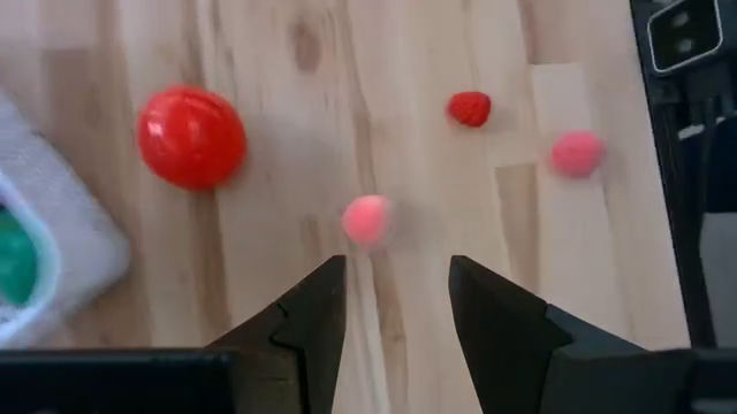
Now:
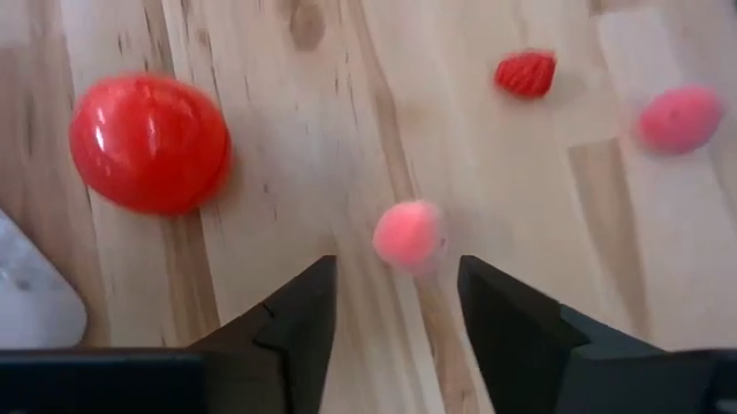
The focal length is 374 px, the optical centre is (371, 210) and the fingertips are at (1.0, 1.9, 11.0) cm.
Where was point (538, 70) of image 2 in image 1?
[477, 108]
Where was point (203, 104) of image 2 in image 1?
[228, 112]
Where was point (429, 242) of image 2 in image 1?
[383, 227]
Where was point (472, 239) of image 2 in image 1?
[416, 228]
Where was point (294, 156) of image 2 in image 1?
[290, 154]
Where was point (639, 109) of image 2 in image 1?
[552, 143]
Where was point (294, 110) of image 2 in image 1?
[292, 119]
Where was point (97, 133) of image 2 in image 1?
[157, 128]
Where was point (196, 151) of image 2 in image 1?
[221, 146]
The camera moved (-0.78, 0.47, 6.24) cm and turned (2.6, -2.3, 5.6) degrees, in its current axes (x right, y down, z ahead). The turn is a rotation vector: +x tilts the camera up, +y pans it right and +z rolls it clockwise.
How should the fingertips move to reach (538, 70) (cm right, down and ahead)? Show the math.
In image 1: (477, 108)
Lens distortion: small
Corrected for the turn = (477, 108) rotated by (-2.6, 2.3, -5.6) degrees = (482, 114)
Parallax in x = 482 - 538 = -56 px
Pixels from centre = 482 - 371 = 111 px
Depth = (focal length × move right - pixels from centre × move ahead) / parallax = (374 × (-0.78) - 111 × 6.24) / (-56) = (-291.72 - 692.64) / (-56) = -984.36 / (-56) = 17.6 cm
Right of the camera = (x - centre x) × depth / focal length = (538 - 371) × 17.6 / 374 = 7.9 cm
Down from the camera = (y - centre y) × depth / focal length = (70 - 210) × 17.6 / 374 = -6.6 cm
From the fingertips = (right, down, depth) - fingertips = (7.9, -6.6, 17.6) - (1.0, 1.9, 11.0) = (6.9, -8.5, 6.6) cm
Between the fingers? no
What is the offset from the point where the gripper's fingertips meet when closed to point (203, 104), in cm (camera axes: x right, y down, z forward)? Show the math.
In image 1: (228, 112)
Lens distortion: small
Corrected for the turn = (228, 112) rotated by (-2.6, 2.3, -5.6) degrees = (238, 144)
Parallax in y = 144 - 104 = 40 px
Pixels from centre = 144 - 210 = -66 px
Depth = (focal length × move down - pixels from centre × move ahead) / parallax = (374 × 0.47 - (-66) × 6.24) / 40 = (175.78 - (-411.84)) / 40 = 587.62 / 40 = 14.7 cm
Right of the camera = (x - centre x) × depth / focal length = (203 - 371) × 14.7 / 374 = -6.6 cm
Down from the camera = (y - centre y) × depth / focal length = (104 - 210) × 14.7 / 374 = -4.2 cm
From the fingertips = (right, down, depth) - fingertips = (-6.6, -4.2, 14.7) - (1.0, 1.9, 11.0) = (-7.6, -6.1, 3.7) cm
Between the fingers? no
